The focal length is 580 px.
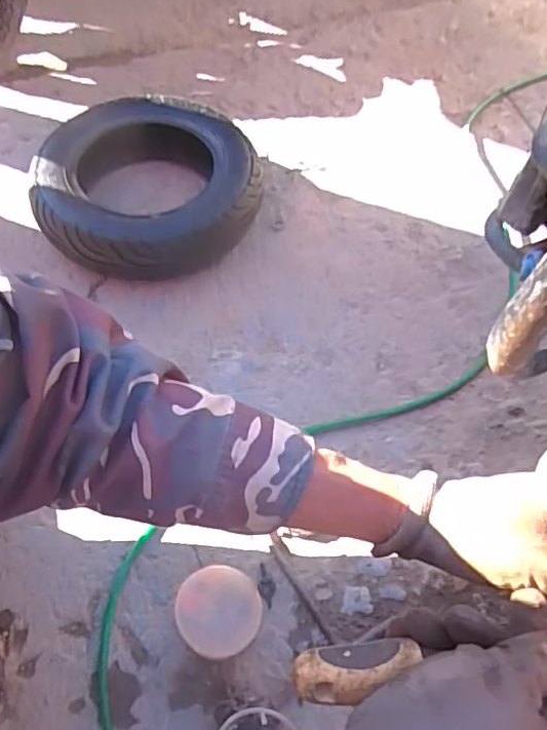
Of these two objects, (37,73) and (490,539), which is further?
(37,73)

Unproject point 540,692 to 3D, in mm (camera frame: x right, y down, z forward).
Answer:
(119, 150, 266)

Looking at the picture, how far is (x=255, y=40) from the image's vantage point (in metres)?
1.15

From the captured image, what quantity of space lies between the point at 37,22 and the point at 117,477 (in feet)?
3.59

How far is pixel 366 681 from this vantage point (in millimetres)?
287

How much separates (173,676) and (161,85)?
38.01 inches

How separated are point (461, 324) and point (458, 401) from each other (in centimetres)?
12.0

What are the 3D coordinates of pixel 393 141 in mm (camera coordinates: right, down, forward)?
(187, -356, 1020)

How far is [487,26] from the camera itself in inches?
47.43

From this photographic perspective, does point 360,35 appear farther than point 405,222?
Yes

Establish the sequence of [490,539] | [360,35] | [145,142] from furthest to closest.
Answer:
[360,35] > [145,142] > [490,539]

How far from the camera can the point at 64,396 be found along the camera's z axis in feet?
1.05

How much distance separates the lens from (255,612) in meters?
0.54

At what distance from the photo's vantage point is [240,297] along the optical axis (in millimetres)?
820

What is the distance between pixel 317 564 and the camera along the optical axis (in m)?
0.64

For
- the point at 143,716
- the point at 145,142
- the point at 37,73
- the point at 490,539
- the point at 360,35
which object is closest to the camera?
the point at 490,539

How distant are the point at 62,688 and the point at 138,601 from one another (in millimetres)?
111

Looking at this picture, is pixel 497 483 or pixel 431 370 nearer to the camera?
pixel 497 483

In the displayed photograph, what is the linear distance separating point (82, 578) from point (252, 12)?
3.567 ft

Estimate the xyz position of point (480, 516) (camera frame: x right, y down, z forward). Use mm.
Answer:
(121, 93, 356)

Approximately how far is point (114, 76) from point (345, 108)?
416 millimetres

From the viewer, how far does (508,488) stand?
36.9 centimetres

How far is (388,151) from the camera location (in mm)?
1010
